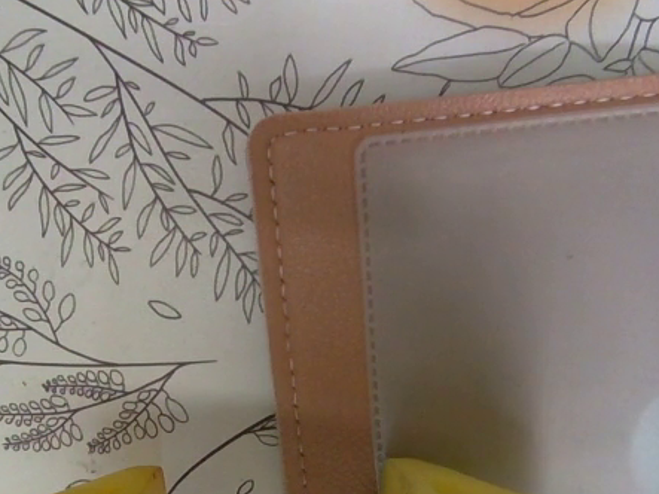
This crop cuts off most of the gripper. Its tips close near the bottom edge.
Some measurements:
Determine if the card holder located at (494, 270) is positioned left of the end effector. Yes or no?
no
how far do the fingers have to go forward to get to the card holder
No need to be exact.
roughly 11 mm
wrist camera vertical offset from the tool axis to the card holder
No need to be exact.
up 34 mm
